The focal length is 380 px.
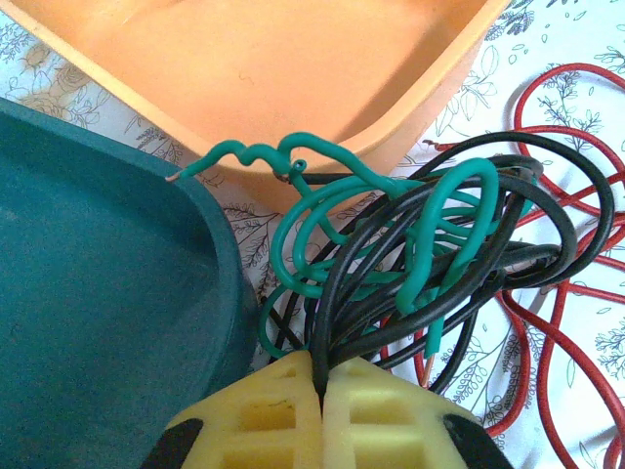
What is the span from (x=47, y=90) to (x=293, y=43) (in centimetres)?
15.8

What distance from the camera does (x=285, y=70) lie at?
0.209 meters

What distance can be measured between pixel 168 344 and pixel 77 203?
9.2 cm

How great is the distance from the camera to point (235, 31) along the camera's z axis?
22.5 cm

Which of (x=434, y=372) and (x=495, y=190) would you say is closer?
(x=495, y=190)

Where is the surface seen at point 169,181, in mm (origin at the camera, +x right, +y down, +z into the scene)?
(-45, -17, 117)

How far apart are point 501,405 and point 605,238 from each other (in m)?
0.074

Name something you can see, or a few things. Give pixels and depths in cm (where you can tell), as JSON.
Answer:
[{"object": "teal tray", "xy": [98, 293], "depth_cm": 17.6}, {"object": "green cable", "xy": [427, 257]}, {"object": "red cable", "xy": [563, 70]}, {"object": "orange tray", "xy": [293, 58], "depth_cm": 21.1}, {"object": "black cable", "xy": [319, 332]}]

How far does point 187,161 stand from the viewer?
0.657 feet

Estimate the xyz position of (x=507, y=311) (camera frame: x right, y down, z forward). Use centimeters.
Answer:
(7.7, 3.0, 15.2)

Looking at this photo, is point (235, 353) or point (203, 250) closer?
point (235, 353)

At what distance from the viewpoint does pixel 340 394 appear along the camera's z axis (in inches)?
2.78

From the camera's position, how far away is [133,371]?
16.1cm

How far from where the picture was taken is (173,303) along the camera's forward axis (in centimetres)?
16.9

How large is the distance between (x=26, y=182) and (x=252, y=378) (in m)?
0.198

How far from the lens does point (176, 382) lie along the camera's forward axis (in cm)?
15.7

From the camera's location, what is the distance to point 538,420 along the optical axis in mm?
137

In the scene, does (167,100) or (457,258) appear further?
(167,100)
